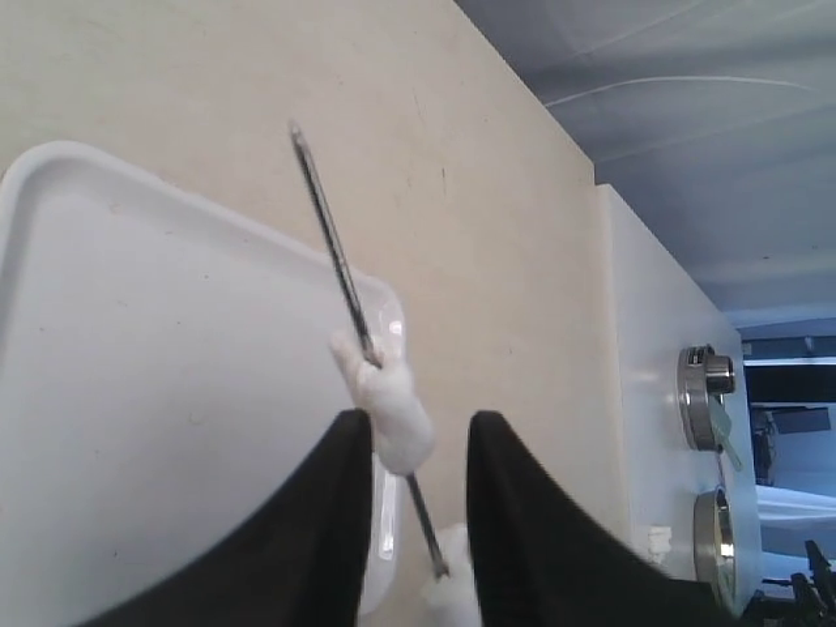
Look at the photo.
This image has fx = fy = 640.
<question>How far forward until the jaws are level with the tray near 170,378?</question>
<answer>15 cm</answer>
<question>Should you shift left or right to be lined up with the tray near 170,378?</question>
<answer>Left</answer>
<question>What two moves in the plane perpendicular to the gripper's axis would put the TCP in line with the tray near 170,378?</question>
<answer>11 cm to the left, 7 cm down</answer>
